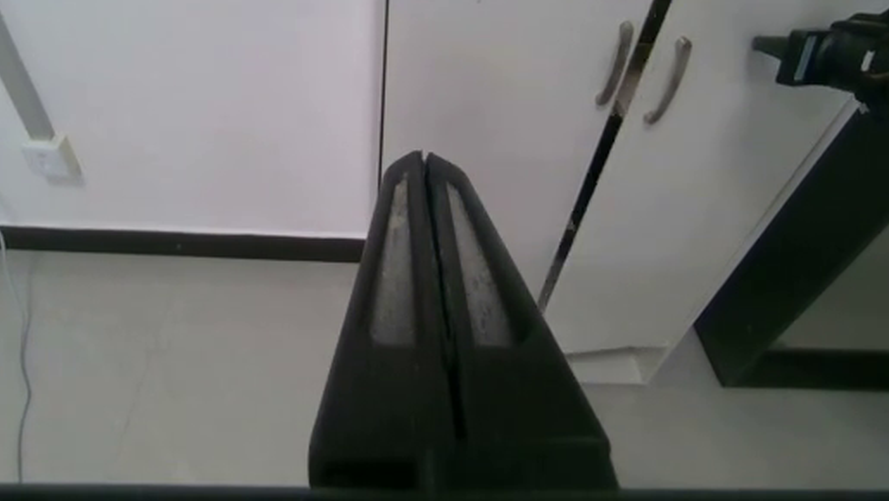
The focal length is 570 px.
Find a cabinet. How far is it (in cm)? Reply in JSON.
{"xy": [518, 87], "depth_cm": 54.8}
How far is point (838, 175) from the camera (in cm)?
70.8
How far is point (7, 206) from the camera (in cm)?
106.5
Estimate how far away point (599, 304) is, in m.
0.826
